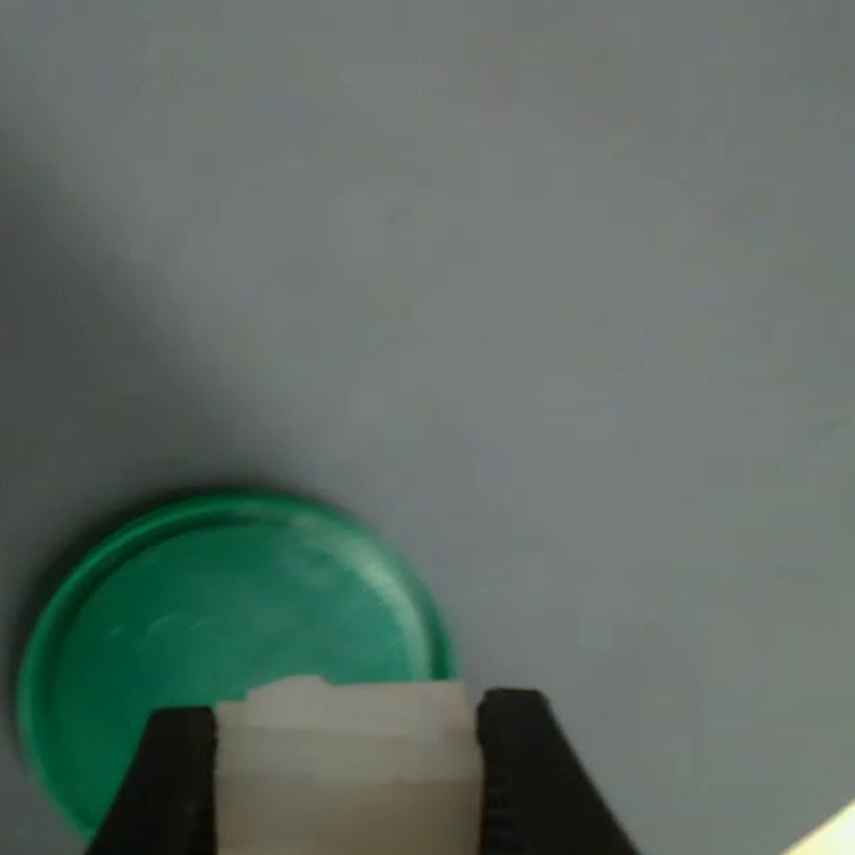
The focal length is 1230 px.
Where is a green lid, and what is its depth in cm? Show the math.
Position in the image: (224, 648)
Opposite edges: (14, 713), (388, 547)
Size in the image = √((388 - 14)² + (713 - 547)²) = 409 px
Physical size ≈ 7.8 cm
Depth = focal length × physical size / size in the image = 1230 × 7.8 / 409 = 23.5 cm
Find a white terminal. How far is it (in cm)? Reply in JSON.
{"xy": [340, 790], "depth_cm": 11.1}
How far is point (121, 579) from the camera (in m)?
0.233
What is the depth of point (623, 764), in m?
0.264
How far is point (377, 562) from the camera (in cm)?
24.0
